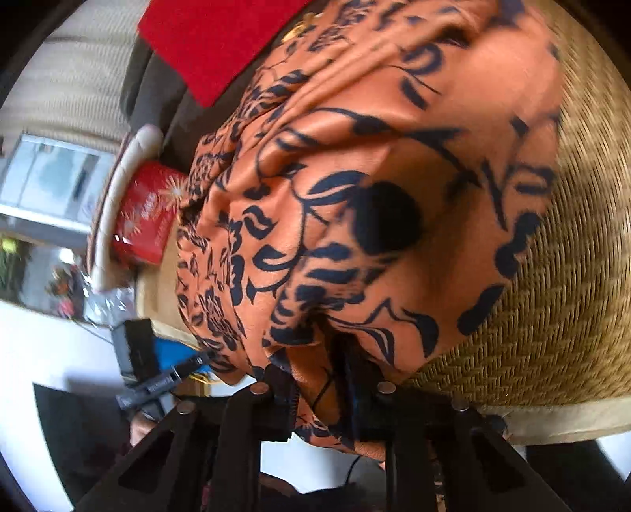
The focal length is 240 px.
The distance from the camera to the point at [445, 402] is 6.9 centimeters.
Measured from the camera, the point at [425, 227] is 6.7 centimeters away.
The distance between the lens and the point at [140, 402] is 13.3 centimeters.
Comparing how far the point at [195, 102] and the point at [455, 218] are from the camera, the farther is the point at [195, 102].
The point at [354, 136] has a depth from the camera of 7.5 centimeters.
